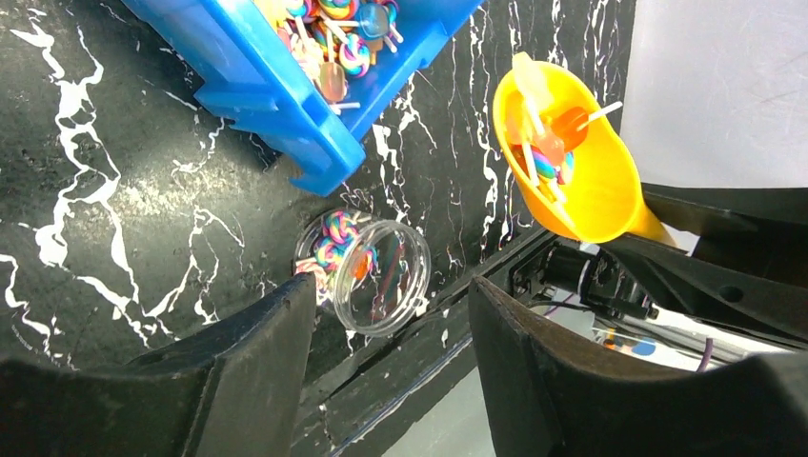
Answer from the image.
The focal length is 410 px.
Prompt: Would the tool's pointing direction hit within 0.04 metres of the blue bin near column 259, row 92?
Response: No

Prompt: I want to know the distance between the gripper fingertips and the yellow scoop near column 607, row 209. Use m. No need to be exact.
Response: The separation between the fingertips and the yellow scoop near column 607, row 209 measures 0.15 metres.

Prompt: how far ahead along the gripper direction is the blue bin
Use m. No need to be exact.
Response: The forward offset of the blue bin from the gripper's fingertips along the gripper's axis is 0.06 metres.

